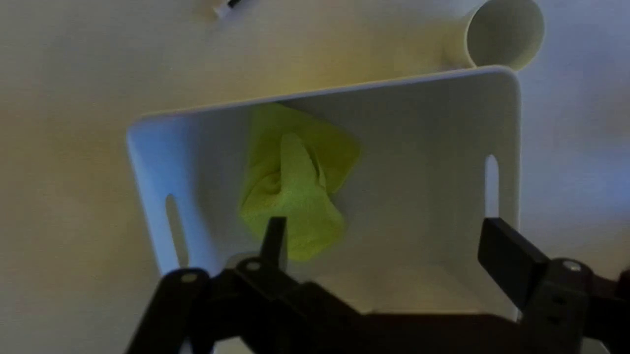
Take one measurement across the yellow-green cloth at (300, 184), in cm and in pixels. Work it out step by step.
Physical size ≈ 12.7 cm
Opposite edges: (246, 173), (335, 191)
Size in the image = √((335 - 246)² + (191 - 173)²) = 91 px
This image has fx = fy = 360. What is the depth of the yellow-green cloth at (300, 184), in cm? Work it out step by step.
Distance from the camera = focal length × physical size / size in the image = 360 × 12.7 / 91 = 50.2 cm
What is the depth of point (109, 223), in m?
0.561
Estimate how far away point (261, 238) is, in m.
0.488
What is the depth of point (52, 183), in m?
0.548
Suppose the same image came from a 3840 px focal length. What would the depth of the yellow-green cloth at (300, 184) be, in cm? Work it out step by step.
Distance from the camera = focal length × physical size / size in the image = 3840 × 12.7 / 91 = 535.9 cm
